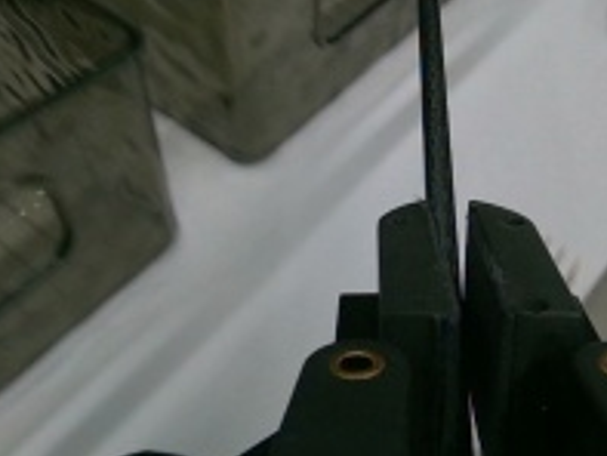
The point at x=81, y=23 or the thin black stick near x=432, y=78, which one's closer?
The thin black stick near x=432, y=78

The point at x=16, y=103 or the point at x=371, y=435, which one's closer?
The point at x=371, y=435

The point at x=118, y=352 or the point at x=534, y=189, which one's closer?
The point at x=118, y=352

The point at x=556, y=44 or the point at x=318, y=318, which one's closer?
The point at x=318, y=318

